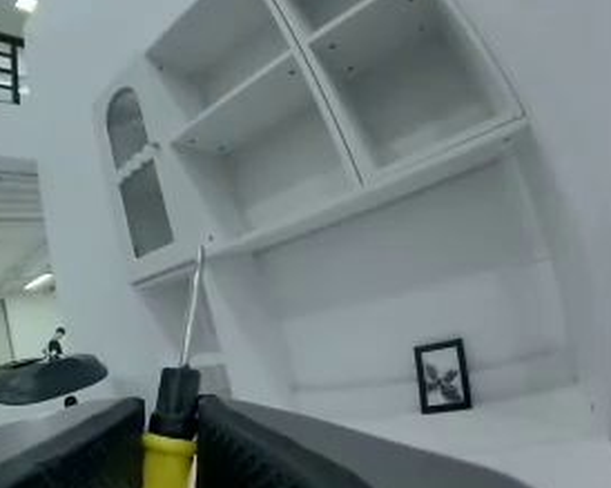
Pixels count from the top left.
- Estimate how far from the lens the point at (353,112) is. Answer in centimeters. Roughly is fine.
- It's about 76 cm away.
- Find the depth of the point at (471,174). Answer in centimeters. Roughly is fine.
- Looks like 80 cm.
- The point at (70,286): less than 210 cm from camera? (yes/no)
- Yes
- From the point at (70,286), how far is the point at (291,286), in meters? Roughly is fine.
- My estimate is 1.37 m.
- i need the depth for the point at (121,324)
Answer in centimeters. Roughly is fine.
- 134 cm, roughly.
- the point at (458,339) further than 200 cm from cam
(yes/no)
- No
